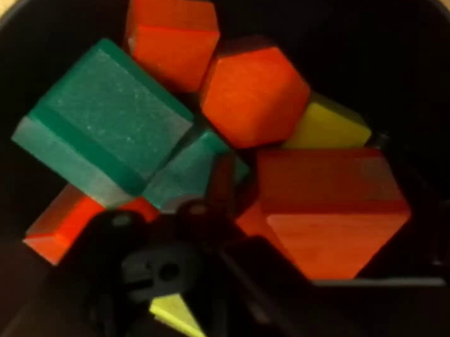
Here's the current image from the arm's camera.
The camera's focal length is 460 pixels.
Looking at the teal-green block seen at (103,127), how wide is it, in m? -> 0.041
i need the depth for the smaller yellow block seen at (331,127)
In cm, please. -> 16.3
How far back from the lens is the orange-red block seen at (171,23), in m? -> 0.150
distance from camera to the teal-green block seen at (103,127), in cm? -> 14.6
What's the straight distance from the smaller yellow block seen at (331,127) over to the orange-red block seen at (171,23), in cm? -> 6.5
